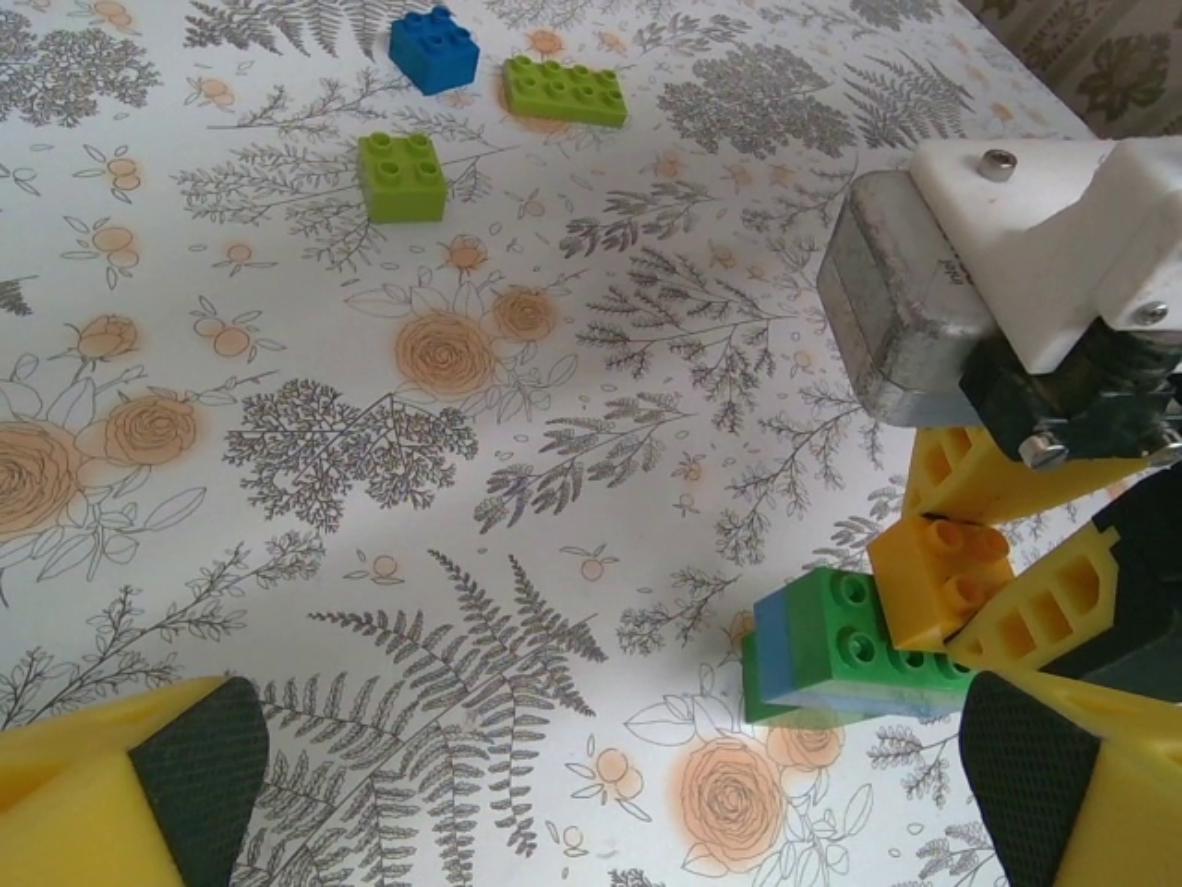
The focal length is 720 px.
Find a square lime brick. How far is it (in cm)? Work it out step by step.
Position in the image: (403, 176)
Opposite edges: (403, 135), (403, 222)
Span in pixels = 222 - 135 = 87 px
Actual span ≈ 3.8 cm
Distance from the camera = focal length * actual span / span in pixels = 720 * 3.8 / 87 = 31.4 cm
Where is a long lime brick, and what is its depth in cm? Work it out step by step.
Position in the image: (564, 87)
Opposite edges: (505, 84), (622, 97)
Span in pixels = sqrt((622 - 505)^2 + (97 - 84)^2) = 118 px
Actual span ≈ 6.4 cm
Distance from the camera = focal length * actual span / span in pixels = 720 * 6.4 / 118 = 39.1 cm
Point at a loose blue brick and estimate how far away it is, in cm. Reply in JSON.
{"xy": [434, 47], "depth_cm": 34.1}
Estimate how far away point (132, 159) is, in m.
0.285
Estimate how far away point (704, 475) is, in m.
0.301
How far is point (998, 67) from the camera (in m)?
0.590
